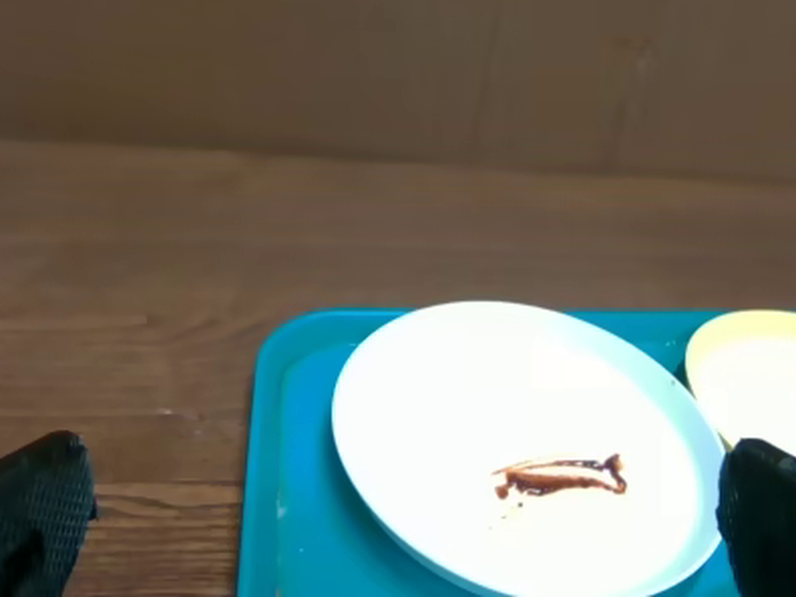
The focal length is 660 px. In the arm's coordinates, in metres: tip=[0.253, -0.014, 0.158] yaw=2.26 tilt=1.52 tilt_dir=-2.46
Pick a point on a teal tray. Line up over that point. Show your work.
Teal tray: at (316, 547)
Spot straight below the gripper: below the picture
Error right in the picture ≈ -0.016 m
Error up in the picture ≈ 0.102 m
Picture right, in the arm's axes = (cos(yaw), sin(yaw)) = (cos(2.26), sin(2.26)) = (-0.636, 0.772)
Picture up, in the arm's axes = (-sin(yaw), cos(yaw)) = (-0.772, -0.636)
Move = error right * picture right + error up * picture up = -0.016 * (-0.636, 0.772) + 0.102 * (-0.772, -0.636) = (-0.069, -0.077) m
Goal = tip + move = (0.253, -0.014) + (-0.069, -0.077) = (0.184, -0.091) m
Length of the move = sqrt((-0.069)^2 + (-0.077)^2) = 0.103 m
Already lined up (within 0.02 m)? 0.103 >= 0.02, so no
